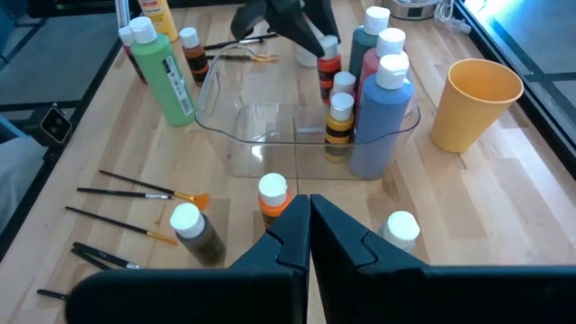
(1) Mirror the photo across its vertical centre line. From the small yellow-banded bottle at x=340, y=116, which way is the green paint bottle at x=150, y=49 now, right or left?
A) left B) right
Solution: B) right
(2) To slide the small yellow-banded bottle at x=340, y=116 until it touches the green paint bottle at x=150, y=49, which way, left or right, must the small yellow-banded bottle at x=340, y=116 be pushed as seen in the image?
A) right B) left
Solution: B) left
(3) With y growing downward, would a filter keeping objects whose y is smaller than the y of the smooth white cap at x=273, y=185 keep the green paint bottle at x=150, y=49?
A) no B) yes
Solution: B) yes
